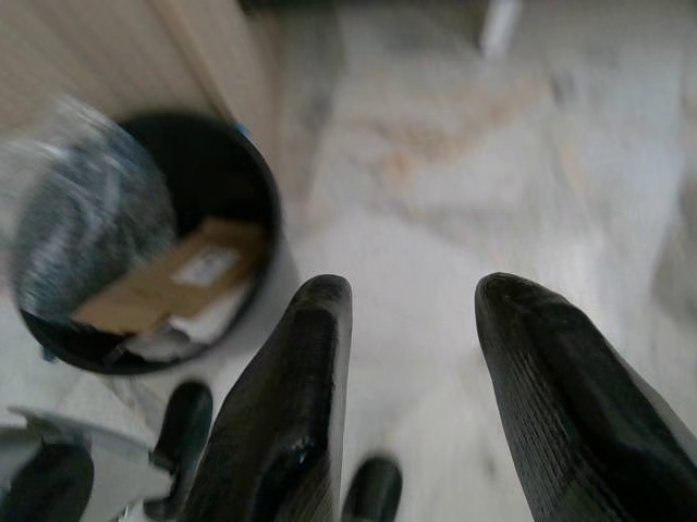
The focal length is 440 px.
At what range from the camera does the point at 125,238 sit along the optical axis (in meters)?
0.56

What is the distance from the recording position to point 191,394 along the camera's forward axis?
0.62m

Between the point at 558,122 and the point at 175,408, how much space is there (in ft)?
2.50

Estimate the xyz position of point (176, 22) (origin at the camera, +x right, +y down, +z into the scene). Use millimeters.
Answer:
(-166, -230, 439)

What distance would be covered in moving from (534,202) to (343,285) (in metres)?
0.70

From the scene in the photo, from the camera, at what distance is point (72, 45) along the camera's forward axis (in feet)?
1.51

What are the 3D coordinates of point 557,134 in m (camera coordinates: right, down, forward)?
(0.363, -0.208, 0.759)

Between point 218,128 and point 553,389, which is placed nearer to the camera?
point 553,389

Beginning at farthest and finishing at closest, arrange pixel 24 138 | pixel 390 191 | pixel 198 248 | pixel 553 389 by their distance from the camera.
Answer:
pixel 390 191 → pixel 198 248 → pixel 24 138 → pixel 553 389

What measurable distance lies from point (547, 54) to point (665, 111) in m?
0.23

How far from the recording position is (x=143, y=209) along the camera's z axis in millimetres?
582

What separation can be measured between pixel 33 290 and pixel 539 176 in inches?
28.35

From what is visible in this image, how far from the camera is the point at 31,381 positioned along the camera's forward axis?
73.1 cm

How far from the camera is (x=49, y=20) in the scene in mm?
429

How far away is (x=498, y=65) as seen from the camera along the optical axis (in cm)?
81.7

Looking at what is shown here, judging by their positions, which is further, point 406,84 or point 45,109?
point 406,84

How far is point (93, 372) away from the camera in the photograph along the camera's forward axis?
0.42m
